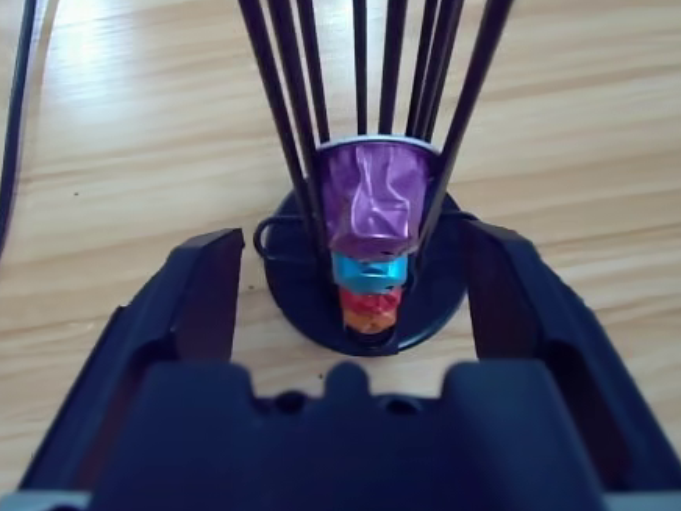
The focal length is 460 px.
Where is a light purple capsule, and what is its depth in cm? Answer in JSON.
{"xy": [375, 177], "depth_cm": 11.1}
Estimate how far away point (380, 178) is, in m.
0.111
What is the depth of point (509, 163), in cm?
26.8
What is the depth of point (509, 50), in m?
0.294
